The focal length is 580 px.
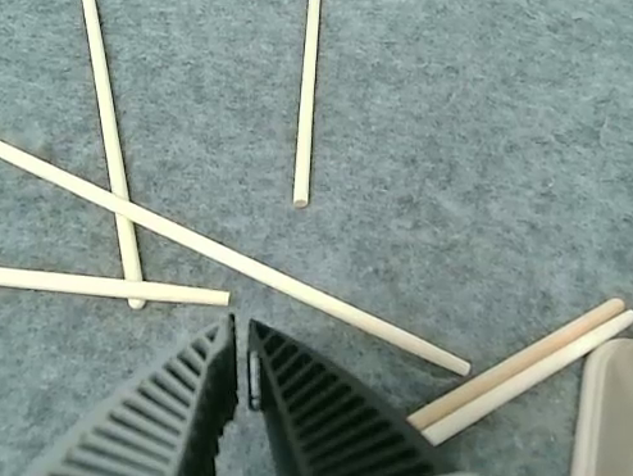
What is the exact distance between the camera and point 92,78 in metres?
0.233

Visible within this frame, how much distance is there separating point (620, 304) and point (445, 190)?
0.077 metres

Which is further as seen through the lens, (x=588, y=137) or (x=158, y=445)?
(x=588, y=137)

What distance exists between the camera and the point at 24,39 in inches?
9.34

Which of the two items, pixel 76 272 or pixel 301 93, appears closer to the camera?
pixel 76 272

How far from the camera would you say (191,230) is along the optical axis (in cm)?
20.6

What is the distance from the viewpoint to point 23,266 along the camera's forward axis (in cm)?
18.9

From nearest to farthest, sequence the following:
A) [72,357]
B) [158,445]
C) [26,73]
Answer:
[158,445]
[72,357]
[26,73]

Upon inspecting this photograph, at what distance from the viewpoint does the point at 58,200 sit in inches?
7.99

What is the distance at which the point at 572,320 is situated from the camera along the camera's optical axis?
21.3 cm

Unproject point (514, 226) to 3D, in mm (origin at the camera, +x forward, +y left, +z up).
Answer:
(230, -78, 5)

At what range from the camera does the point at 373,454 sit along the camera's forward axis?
8.7cm

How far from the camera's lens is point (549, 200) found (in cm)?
24.0

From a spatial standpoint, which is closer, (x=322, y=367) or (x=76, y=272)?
(x=322, y=367)

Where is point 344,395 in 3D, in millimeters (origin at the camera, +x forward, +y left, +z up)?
(102, -5, -28)

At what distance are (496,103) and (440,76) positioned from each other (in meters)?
0.028

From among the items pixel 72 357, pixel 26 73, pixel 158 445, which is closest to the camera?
pixel 158 445

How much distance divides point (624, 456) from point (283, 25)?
0.214 meters

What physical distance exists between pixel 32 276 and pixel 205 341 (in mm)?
97

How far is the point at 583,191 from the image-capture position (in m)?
0.245

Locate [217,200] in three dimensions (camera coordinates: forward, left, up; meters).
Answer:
(0.214, 0.037, 0.014)

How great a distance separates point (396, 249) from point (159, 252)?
8.6 cm

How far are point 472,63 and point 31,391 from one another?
0.228 metres
